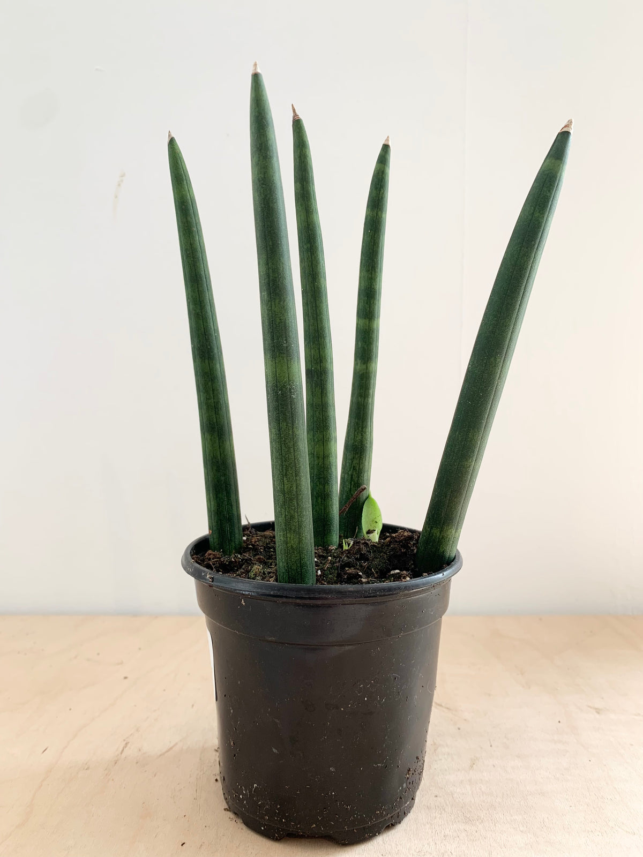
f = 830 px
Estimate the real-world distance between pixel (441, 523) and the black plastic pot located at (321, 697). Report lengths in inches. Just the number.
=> 3.9
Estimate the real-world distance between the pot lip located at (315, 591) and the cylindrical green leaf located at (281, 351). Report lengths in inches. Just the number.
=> 4.2
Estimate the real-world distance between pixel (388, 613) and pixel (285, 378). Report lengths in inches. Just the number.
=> 4.6
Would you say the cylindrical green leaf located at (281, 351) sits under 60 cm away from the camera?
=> yes
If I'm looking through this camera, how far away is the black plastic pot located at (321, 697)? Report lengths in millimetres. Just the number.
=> 381
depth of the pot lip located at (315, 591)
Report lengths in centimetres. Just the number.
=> 36.5
